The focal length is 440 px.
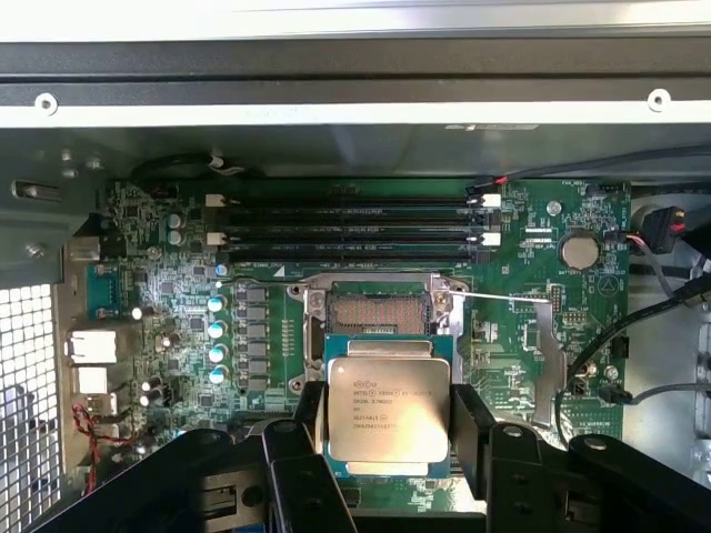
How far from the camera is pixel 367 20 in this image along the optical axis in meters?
0.094

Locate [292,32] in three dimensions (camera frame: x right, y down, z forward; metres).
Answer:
(-0.014, -0.052, 0.094)

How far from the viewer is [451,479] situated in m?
0.259

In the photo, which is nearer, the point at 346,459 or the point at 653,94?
the point at 653,94

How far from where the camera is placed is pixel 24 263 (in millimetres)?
183

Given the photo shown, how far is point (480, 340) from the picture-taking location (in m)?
0.254

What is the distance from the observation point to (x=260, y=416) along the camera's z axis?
25.7cm

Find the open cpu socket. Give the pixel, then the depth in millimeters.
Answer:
[371,315], 248 millimeters

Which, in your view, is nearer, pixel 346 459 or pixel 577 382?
pixel 346 459

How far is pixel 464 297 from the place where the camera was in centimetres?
23.5

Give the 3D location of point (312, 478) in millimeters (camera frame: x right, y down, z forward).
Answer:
(-8, 40, 83)

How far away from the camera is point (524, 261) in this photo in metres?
0.251

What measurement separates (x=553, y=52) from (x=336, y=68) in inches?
1.87

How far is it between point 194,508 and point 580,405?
235 mm

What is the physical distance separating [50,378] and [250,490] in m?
0.176

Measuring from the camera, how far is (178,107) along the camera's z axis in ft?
0.321

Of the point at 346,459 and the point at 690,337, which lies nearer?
the point at 346,459

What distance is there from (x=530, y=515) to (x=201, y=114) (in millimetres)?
103
